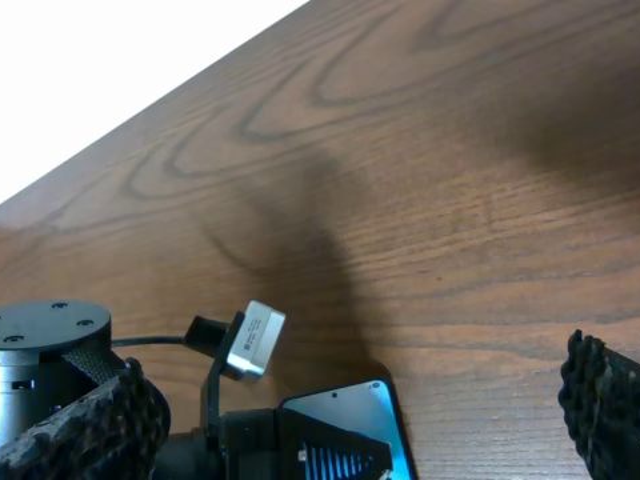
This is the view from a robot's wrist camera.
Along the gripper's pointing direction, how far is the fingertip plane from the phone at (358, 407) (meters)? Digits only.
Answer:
0.138
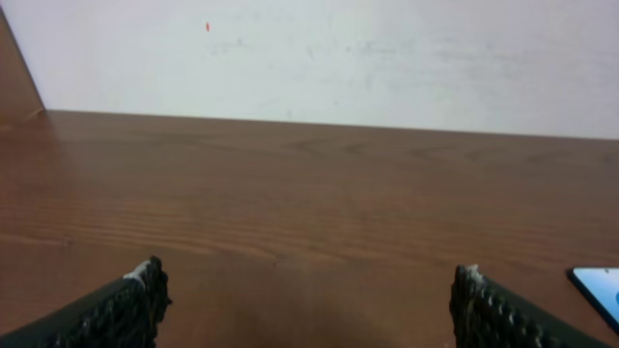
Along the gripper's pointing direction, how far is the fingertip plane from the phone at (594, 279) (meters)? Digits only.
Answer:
0.153
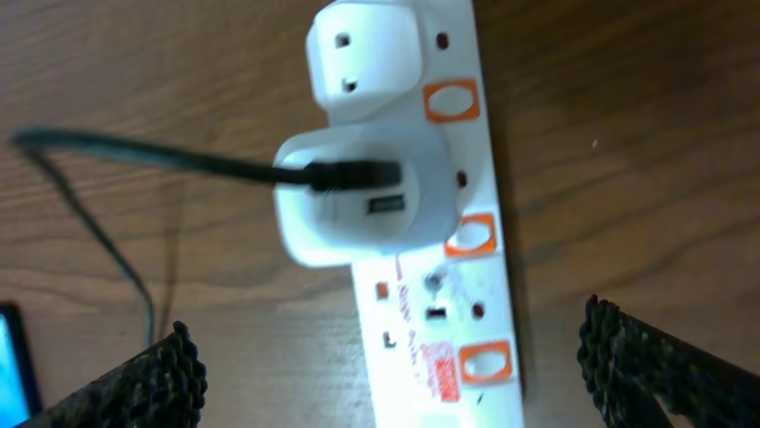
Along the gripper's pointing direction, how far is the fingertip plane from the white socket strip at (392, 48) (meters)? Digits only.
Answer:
0.094
